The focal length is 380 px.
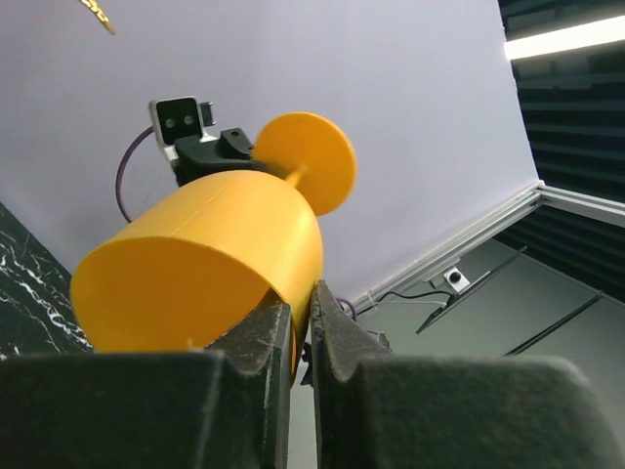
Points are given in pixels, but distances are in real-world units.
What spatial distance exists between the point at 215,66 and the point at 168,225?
63.3 cm

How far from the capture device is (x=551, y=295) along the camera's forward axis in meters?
3.301

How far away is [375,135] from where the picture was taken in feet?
2.519

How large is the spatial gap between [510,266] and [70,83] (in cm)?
390.1

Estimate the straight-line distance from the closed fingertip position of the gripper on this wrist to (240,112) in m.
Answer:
0.611

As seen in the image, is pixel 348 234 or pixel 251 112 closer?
pixel 251 112

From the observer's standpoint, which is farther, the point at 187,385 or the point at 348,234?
the point at 348,234

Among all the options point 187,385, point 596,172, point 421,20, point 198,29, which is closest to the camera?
point 187,385

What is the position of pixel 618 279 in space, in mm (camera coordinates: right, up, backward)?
(2401, -328, -2896)

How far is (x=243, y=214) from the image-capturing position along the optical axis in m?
0.125

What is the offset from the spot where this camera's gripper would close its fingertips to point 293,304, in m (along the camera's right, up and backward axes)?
(-0.002, -0.001, 0.035)

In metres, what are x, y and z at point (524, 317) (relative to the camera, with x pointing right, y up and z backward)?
(1.898, -0.691, -3.279)

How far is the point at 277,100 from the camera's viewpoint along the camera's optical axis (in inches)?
27.67

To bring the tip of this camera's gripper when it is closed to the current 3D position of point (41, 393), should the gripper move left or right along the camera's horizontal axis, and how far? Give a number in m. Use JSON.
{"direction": "left", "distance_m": 0.020}

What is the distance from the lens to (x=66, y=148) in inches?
26.02

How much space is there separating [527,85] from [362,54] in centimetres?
245.4

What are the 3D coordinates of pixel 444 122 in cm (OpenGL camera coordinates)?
(28.9, 23.7, -79.0)

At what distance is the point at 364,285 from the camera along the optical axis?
89.9 centimetres

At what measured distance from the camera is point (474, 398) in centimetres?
3.1

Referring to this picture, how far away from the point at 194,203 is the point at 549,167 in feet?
11.177

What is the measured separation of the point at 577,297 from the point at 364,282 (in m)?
3.190

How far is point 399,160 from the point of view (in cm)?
80.0

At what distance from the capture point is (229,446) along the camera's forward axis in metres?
0.042

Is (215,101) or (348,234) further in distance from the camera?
(348,234)

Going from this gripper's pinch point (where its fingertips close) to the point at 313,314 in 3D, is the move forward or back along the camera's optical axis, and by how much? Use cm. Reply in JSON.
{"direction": "back", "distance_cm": 4.6}

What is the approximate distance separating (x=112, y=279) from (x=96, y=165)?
25.68 inches

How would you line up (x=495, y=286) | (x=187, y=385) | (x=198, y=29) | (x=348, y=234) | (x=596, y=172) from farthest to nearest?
(x=495, y=286)
(x=596, y=172)
(x=348, y=234)
(x=198, y=29)
(x=187, y=385)
